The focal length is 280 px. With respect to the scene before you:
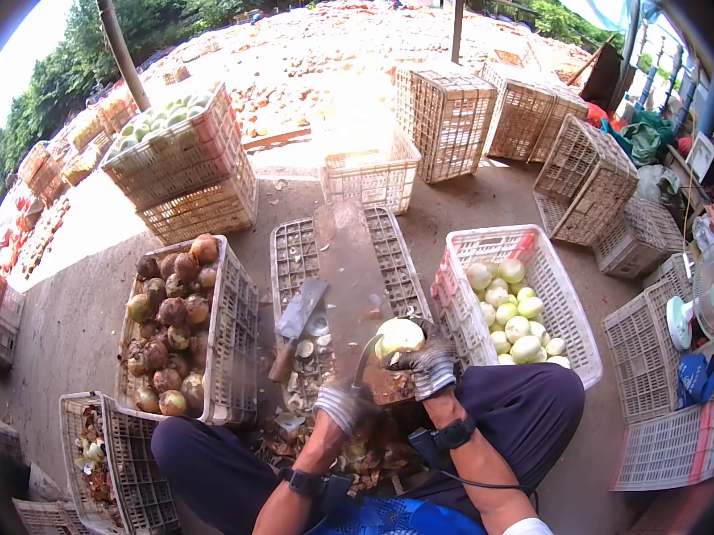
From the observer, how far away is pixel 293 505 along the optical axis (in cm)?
27.0

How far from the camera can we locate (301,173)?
1.310m

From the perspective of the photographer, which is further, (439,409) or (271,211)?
(271,211)

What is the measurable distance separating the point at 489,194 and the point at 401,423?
1.071 m

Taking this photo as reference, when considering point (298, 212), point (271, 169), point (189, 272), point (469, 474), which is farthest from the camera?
point (271, 169)

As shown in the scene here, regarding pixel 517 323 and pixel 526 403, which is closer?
pixel 526 403

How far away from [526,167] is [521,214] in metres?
0.472

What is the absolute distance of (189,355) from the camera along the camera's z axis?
0.654 m

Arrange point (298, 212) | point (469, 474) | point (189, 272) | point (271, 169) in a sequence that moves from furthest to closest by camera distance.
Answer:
point (271, 169), point (298, 212), point (189, 272), point (469, 474)

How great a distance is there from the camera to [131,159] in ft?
2.192

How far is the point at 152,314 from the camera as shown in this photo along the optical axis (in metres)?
0.646

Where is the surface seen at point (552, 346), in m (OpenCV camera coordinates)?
(0.578, 0.223, 0.634)

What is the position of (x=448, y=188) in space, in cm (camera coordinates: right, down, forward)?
(43.8, -38.1, 122.7)

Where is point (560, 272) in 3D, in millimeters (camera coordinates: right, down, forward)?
(605, 7, 653)

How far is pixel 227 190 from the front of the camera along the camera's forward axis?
37.17 inches

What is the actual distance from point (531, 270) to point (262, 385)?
960mm

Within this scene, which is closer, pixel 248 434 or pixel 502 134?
pixel 248 434

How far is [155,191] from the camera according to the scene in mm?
833

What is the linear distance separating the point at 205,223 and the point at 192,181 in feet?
0.769

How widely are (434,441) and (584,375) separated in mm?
577

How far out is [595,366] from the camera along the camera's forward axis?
1.670 feet

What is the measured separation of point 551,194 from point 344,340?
1.357 meters

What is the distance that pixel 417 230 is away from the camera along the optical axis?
109.2 cm
